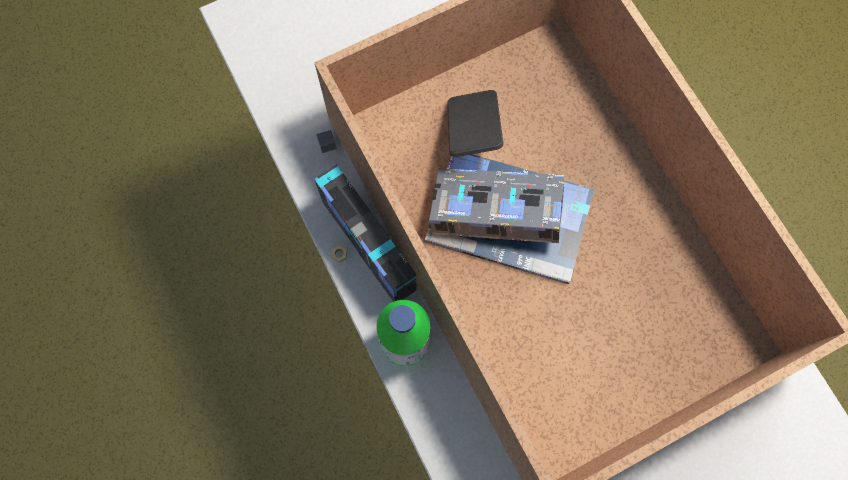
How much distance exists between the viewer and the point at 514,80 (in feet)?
3.88

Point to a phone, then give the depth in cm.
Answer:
[474, 123], 110.0 cm

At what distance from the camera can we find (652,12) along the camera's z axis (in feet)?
7.33

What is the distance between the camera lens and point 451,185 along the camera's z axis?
108.8cm

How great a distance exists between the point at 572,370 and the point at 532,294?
0.11m

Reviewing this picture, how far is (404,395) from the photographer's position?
105.9 centimetres

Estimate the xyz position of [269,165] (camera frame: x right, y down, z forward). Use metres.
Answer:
(-0.405, -0.196, 2.104)

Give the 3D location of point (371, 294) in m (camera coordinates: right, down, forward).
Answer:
(-0.072, 0.075, 1.096)

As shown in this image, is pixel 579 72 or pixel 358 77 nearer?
pixel 358 77

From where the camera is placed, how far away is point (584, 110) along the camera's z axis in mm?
1171

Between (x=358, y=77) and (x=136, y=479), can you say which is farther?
(x=136, y=479)

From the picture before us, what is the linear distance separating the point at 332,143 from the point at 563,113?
0.34 m

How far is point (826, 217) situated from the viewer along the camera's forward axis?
6.788 ft

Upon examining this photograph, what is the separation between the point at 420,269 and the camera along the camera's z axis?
38.67 inches

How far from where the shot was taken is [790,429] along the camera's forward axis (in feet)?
3.44

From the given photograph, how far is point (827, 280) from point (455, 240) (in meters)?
1.34

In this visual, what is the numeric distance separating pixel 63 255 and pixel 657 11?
1.72m

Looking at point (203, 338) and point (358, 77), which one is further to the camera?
point (203, 338)
